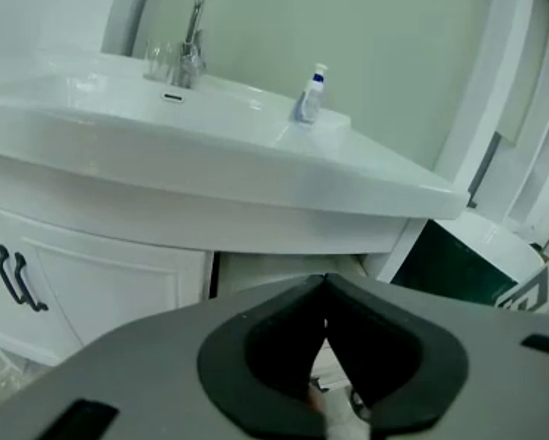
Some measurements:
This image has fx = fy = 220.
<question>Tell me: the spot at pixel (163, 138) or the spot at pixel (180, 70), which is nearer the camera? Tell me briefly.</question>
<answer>The spot at pixel (163, 138), I think.</answer>
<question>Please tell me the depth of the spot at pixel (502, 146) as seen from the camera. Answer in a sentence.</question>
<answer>The depth is 45.7in.</answer>
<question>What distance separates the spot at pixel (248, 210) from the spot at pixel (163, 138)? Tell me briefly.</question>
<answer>4.5in or so.</answer>
